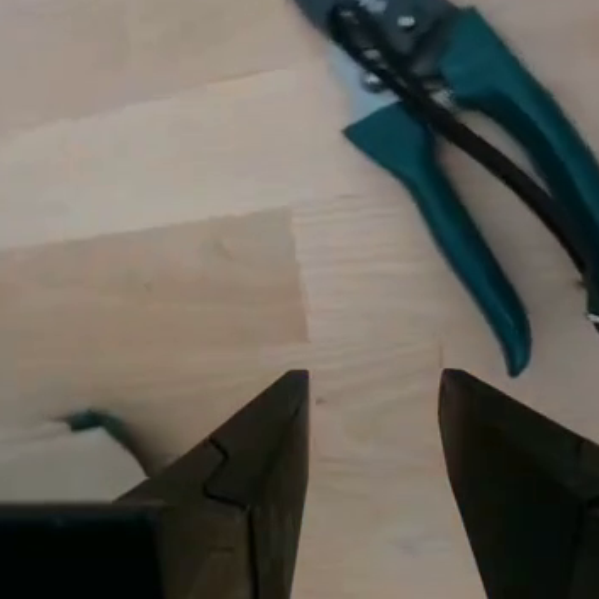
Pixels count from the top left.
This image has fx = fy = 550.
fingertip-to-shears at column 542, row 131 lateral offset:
right by 5.2 cm
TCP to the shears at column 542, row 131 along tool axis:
6.3 cm
